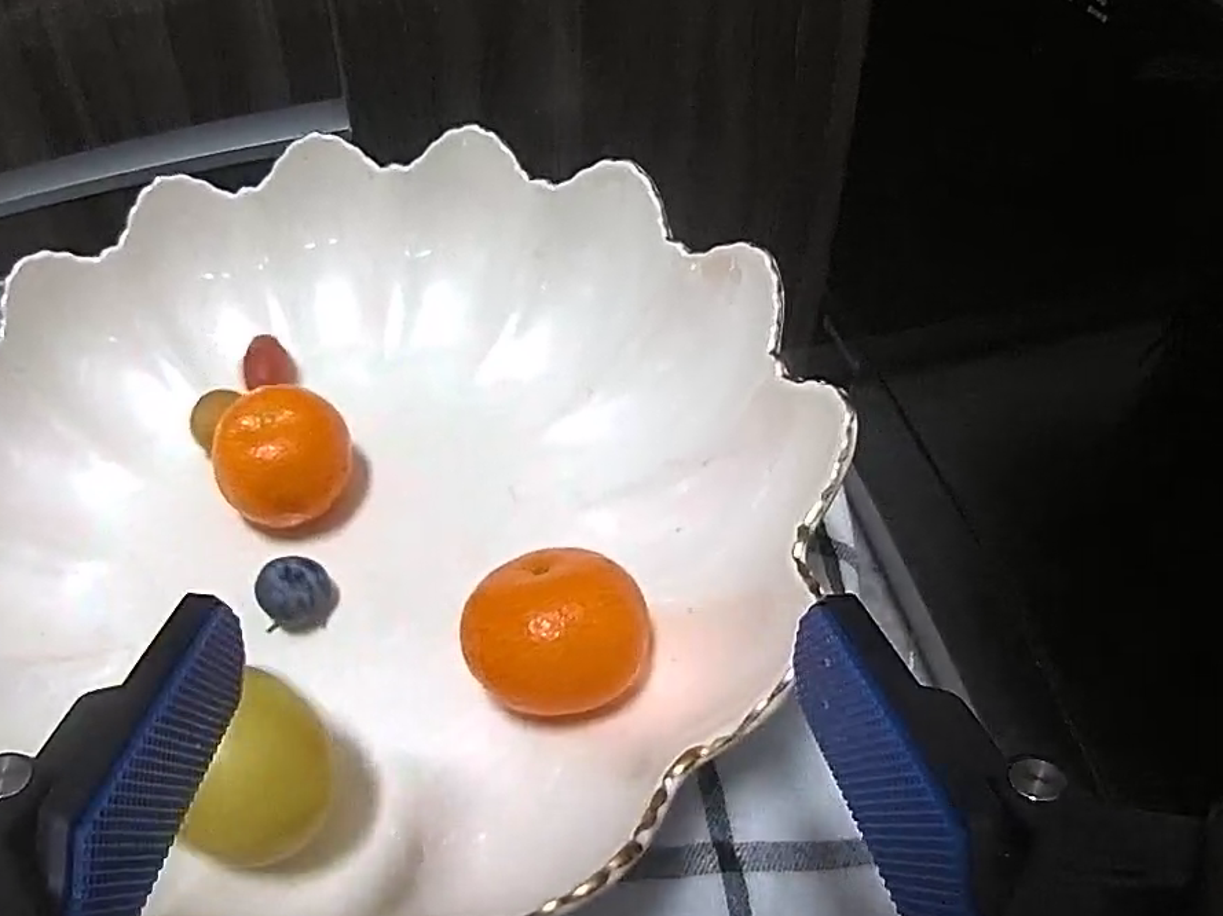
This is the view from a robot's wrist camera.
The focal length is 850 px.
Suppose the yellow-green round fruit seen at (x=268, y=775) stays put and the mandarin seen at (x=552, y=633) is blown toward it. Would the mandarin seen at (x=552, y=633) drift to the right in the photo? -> no
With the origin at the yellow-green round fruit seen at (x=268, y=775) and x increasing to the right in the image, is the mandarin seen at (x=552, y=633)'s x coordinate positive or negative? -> positive
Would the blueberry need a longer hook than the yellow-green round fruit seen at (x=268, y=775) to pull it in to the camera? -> yes
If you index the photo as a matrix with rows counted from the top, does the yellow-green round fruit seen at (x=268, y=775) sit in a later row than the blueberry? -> yes
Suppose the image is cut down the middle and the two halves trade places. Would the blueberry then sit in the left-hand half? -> no
